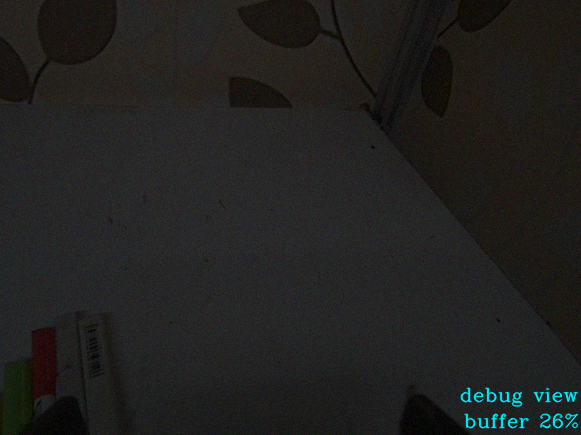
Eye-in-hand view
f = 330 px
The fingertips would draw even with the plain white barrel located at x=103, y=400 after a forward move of 2.2 inches.
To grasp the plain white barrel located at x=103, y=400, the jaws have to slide left.
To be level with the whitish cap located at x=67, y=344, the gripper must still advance 3.2 inches.
